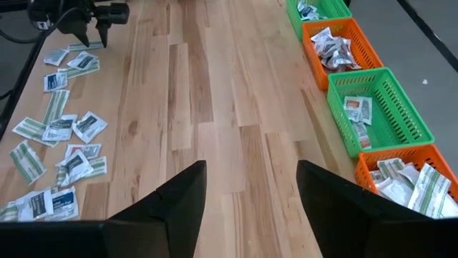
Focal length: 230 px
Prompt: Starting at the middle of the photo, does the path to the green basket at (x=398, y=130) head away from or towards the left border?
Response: Away from.

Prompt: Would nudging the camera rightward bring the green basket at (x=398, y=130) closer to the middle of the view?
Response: Yes.

